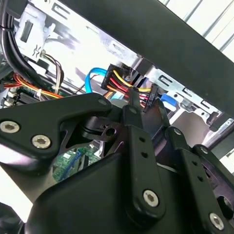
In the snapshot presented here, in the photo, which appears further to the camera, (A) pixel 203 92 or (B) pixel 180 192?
(A) pixel 203 92

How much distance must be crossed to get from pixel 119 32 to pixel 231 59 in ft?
0.882

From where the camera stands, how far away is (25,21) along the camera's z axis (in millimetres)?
236

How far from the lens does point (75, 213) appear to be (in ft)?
0.188

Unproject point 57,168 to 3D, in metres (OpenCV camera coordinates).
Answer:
(-0.131, 0.114, 0.438)

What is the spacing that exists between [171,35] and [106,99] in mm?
68

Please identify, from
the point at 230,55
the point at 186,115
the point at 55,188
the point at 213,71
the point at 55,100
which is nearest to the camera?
the point at 55,188

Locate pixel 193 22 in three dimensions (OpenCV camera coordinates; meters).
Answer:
(0.118, -0.146, 0.286)

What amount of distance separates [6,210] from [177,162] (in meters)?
0.375

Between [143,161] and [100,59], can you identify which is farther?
[100,59]

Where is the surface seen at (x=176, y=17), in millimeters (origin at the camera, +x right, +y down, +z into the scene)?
(40, -68, 128)

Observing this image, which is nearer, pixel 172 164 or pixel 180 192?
pixel 180 192

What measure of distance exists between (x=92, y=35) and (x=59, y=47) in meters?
0.194

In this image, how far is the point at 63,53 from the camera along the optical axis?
31.5 centimetres

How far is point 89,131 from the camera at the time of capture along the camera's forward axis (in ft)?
0.370

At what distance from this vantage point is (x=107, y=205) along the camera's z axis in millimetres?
64

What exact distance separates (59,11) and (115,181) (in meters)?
0.119

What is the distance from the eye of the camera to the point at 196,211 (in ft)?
0.222

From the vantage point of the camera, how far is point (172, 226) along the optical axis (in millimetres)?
66

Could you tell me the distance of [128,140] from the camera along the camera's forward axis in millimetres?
91

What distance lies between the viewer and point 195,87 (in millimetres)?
154

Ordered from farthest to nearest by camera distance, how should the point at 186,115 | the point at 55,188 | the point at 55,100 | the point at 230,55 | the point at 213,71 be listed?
1. the point at 230,55
2. the point at 186,115
3. the point at 213,71
4. the point at 55,100
5. the point at 55,188

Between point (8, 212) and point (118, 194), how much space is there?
376mm
